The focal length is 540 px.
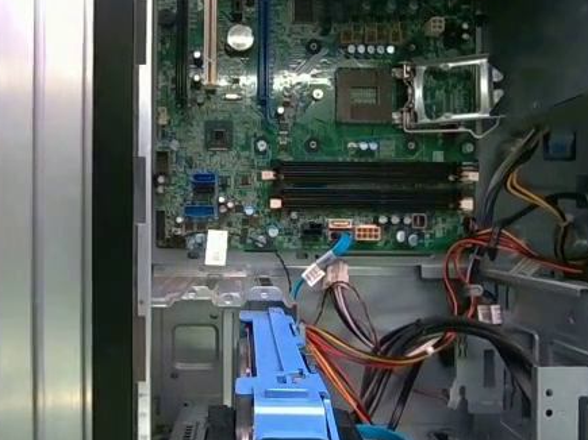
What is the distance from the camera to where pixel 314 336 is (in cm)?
37.1

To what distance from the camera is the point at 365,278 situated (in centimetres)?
42.3

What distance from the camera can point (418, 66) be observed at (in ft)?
1.34

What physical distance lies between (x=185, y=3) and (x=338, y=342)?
10.64 inches

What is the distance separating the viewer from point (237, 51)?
0.40 meters

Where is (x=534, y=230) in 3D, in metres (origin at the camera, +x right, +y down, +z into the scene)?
(0.187, 0.008, 0.436)

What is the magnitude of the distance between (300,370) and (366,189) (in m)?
0.26

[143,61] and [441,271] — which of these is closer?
[143,61]

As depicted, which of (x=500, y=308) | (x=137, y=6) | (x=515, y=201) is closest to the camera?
(x=137, y=6)

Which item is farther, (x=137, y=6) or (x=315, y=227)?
(x=315, y=227)

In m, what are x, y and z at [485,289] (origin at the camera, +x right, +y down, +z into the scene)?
(0.136, 0.050, 0.397)

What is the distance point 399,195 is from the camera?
41.3cm

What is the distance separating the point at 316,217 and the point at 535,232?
174 millimetres

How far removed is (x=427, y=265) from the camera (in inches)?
16.65

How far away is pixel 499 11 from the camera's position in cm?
40.5

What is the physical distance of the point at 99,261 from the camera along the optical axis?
0.24 meters

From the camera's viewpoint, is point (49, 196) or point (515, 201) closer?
point (49, 196)

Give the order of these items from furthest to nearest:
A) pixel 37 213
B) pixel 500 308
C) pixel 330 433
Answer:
pixel 37 213 > pixel 500 308 > pixel 330 433

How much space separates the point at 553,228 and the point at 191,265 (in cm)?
28.4

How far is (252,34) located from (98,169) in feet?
0.68

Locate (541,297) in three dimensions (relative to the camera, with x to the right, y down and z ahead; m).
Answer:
(0.147, 0.046, 0.332)

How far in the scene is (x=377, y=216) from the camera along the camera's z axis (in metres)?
0.41

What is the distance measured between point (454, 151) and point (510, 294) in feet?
0.38
